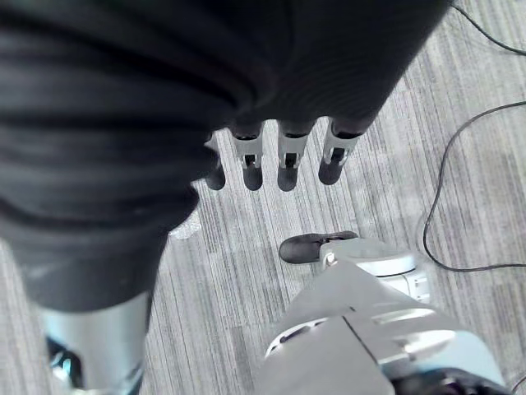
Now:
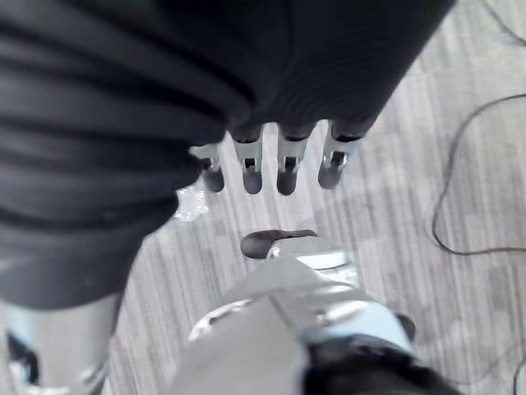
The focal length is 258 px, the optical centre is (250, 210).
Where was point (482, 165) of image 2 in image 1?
[476, 178]
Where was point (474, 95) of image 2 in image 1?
[463, 108]
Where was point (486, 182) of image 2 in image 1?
[482, 195]
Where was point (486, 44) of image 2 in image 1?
[473, 57]
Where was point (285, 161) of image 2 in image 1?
on the gripper
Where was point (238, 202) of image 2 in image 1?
[230, 214]
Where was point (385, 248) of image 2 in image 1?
hidden
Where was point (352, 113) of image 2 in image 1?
on the gripper
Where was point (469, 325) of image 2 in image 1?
hidden
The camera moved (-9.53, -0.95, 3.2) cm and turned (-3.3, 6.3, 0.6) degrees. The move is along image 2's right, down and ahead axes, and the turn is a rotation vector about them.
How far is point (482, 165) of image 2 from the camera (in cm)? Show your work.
Same point in image 1: (476, 178)
Lens distortion: small
Without the rotation = (476, 178) rotated by (3.3, -6.3, -0.6) degrees = (431, 164)
Parallax in x = 431 - 482 = -51 px
Pixels from centre = 431 - 250 = 181 px
Depth = (focal length * move right - pixels from centre * move ahead) / parallax = (258 * (-9.53) - 181 * 3.2) / (-51) = (-2458.74 - 579.2) / (-51) = -3037.94 / (-51) = 59.6 cm
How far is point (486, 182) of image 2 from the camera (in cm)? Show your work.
Same point in image 1: (482, 195)
Lens distortion: small
Without the rotation = (482, 195) rotated by (3.3, -6.3, -0.6) degrees = (436, 180)
Parallax in x = 436 - 486 = -50 px
Pixels from centre = 436 - 250 = 186 px
Depth = (focal length * move right - pixels from centre * move ahead) / parallax = (258 * (-9.53) - 186 * 3.2) / (-50) = (-2458.74 - 595.2) / (-50) = -3053.94 / (-50) = 61.1 cm
